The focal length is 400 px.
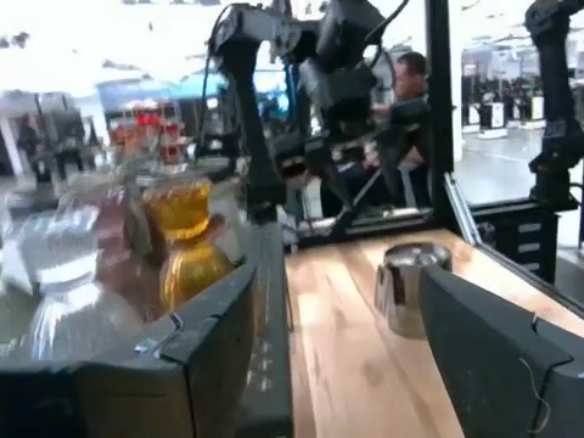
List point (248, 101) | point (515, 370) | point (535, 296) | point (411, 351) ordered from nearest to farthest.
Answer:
point (515, 370) < point (411, 351) < point (535, 296) < point (248, 101)

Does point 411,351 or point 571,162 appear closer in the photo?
point 411,351

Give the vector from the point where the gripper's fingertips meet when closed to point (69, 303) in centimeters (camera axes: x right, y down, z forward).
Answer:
(-12.0, 1.9, 8.0)

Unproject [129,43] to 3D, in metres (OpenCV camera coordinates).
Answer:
(-1.271, -1.379, 3.143)

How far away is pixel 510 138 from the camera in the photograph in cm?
371.4

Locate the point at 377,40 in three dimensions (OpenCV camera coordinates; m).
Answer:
(0.101, -0.210, 0.461)

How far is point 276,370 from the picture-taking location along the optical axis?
0.199m

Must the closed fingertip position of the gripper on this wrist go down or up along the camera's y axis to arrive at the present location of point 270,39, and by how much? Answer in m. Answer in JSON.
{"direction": "up", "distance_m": 0.266}

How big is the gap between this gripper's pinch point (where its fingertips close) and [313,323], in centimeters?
41.1

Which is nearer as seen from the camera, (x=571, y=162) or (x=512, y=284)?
(x=512, y=284)

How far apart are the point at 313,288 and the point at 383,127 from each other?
269 mm

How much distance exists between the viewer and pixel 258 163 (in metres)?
0.727

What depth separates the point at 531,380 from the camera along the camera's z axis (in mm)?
60

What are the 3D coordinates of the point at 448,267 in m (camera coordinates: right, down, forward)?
(0.172, 0.053, 0.424)

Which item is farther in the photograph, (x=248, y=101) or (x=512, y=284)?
(x=248, y=101)

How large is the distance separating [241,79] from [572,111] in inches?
25.18

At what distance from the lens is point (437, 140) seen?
0.741m

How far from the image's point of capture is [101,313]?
19.7 cm

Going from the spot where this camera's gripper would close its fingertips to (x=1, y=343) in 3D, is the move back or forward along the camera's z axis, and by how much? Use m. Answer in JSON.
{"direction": "forward", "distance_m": 0.105}

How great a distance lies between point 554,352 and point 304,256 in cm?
67.5

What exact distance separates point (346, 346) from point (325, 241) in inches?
13.40

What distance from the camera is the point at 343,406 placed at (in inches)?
13.93

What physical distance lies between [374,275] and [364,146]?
0.761 ft

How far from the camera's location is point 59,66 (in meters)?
3.133

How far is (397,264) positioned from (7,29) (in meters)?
3.746

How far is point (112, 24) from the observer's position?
3.095m

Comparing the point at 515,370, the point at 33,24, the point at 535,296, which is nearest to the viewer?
the point at 515,370
